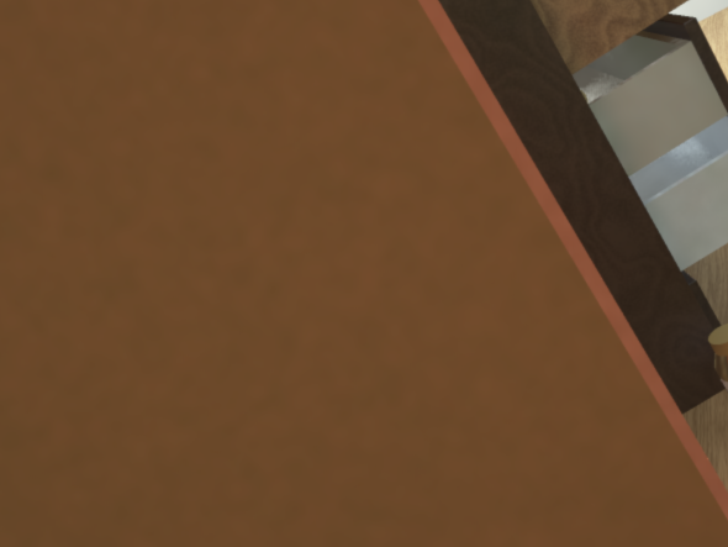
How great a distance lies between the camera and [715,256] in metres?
1.173

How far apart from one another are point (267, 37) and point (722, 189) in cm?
64.0

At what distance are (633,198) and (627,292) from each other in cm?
8.8

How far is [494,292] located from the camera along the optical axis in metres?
0.402

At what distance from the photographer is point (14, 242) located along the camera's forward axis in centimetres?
45.8

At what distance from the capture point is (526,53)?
0.835m

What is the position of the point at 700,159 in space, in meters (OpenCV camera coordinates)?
(0.380, -0.128, 1.113)

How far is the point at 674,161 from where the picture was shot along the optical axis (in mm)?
1154

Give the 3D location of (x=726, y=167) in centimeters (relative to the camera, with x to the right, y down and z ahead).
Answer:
(32.9, -9.7, 89.6)

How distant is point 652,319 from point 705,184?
0.132 metres

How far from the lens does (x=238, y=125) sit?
39.8 centimetres

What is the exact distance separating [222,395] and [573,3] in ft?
1.748

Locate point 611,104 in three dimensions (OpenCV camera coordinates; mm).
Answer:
(218, -149, 873)

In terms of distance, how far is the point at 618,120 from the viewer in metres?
0.878

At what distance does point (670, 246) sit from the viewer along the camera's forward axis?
3.003 feet

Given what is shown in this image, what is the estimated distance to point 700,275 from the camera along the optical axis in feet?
3.783
